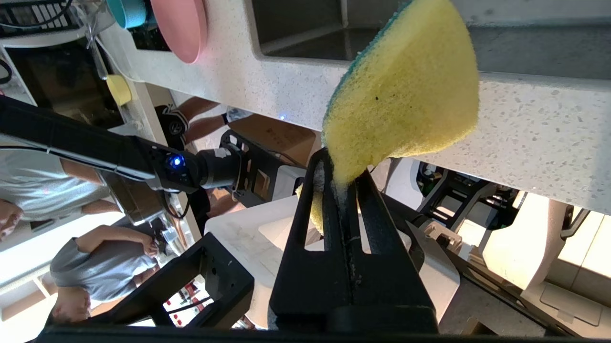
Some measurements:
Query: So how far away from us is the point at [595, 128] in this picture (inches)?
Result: 9.0 in
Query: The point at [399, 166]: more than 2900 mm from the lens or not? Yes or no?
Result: No
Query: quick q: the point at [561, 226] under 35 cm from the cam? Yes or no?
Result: No
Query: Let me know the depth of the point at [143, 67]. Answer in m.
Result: 0.943 m
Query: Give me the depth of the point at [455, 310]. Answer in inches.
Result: 15.7 in
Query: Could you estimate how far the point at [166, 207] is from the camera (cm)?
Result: 142.3 cm
